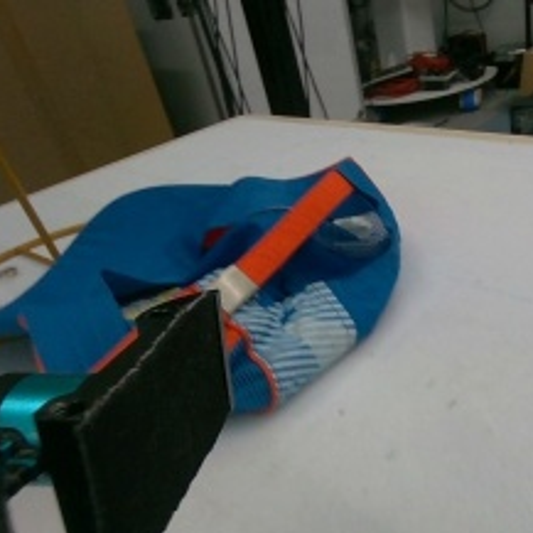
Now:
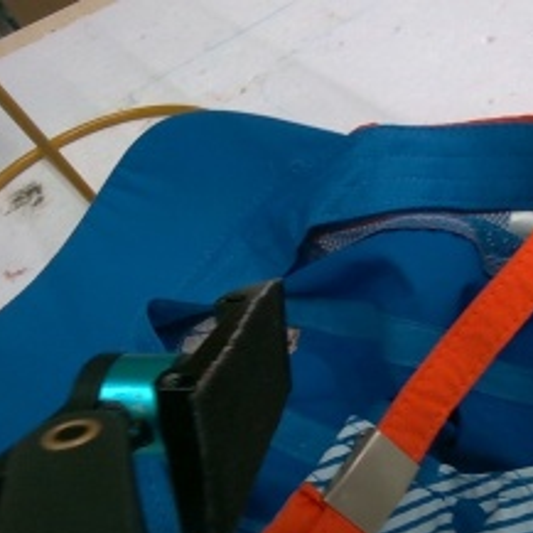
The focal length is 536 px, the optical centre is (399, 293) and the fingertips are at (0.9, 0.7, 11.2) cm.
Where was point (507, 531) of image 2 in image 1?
[306, 310]
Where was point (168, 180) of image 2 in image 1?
[115, 228]
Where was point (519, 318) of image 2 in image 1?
[314, 222]
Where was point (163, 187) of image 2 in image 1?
[111, 233]
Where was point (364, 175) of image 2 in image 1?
[241, 200]
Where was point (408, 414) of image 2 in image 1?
[251, 262]
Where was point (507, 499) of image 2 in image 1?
[306, 298]
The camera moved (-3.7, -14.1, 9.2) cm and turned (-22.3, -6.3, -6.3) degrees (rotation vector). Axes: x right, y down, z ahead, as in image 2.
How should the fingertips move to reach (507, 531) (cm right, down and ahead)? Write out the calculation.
Same point in image 1: (306, 310)
Lens distortion: small
Corrected for the turn = (306, 310) rotated by (22.3, 6.3, 6.3) degrees = (373, 86)
Disparity in y = 86 - 531 = -445 px
Pixels from centre = 86 - 293 = -207 px
Depth = (focal length · move down - pixels from centre · move ahead) / disparity = (536 · (-14.1) - (-207) · 9.2) / (-445) = (-7557.6 - (-1904.4)) / (-445) = -5653.2 / (-445) = 12.7 cm
Right of the camera = (x - centre x) · depth / focal length = (507 - 399) · 12.7 / 536 = 2.6 cm
Down from the camera = (y - centre y) · depth / focal length = (531 - 293) · 12.7 / 536 = 5.6 cm
Offset = (right, down, depth) - fingertips = (2.6, 5.6, 12.7) - (0.9, 0.7, 11.2) = (1.7, 4.9, 1.5) cm
Between the fingers? no
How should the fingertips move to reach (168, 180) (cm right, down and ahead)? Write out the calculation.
Same point in image 1: (115, 228)
Lens distortion: small
Corrected for the turn = (115, 228) rotated by (22.3, 6.3, 6.3) degrees = (174, -29)
Disparity in y = -29 - 180 = -209 px
Pixels from centre = -29 - 293 = -322 px
Depth = (focal length · move down - pixels from centre · move ahead) / disparity = (536 · (-14.1) - (-322) · 9.2) / (-209) = (-7557.6 - (-2962.4)) / (-209) = -4595.2 / (-209) = 22.0 cm
Right of the camera = (x - centre x) · depth / focal length = (168 - 399) · 22.0 / 536 = -9.5 cm
Down from the camera = (y - centre y) · depth / focal length = (180 - 293) · 22.0 / 536 = -4.6 cm
Offset = (right, down, depth) - fingertips = (-9.5, -4.6, 22.0) - (0.9, 0.7, 11.2) = (-10.4, -5.3, 10.8) cm
Between the fingers? no
